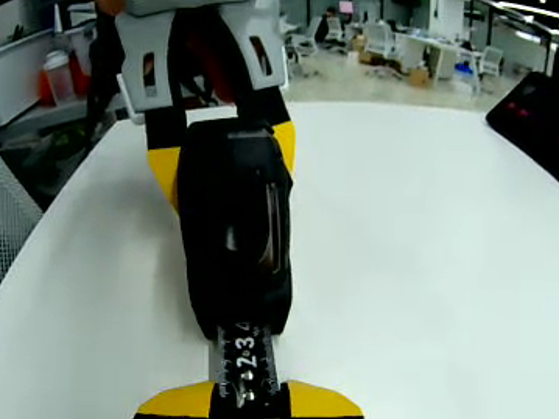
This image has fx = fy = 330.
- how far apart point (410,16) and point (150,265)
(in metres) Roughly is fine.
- 5.97 m
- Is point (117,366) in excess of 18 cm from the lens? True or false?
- False
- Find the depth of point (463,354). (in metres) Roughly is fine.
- 0.14 m
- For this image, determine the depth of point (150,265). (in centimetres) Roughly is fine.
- 19 cm
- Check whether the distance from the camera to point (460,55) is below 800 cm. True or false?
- True
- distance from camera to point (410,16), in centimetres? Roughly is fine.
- 458 cm
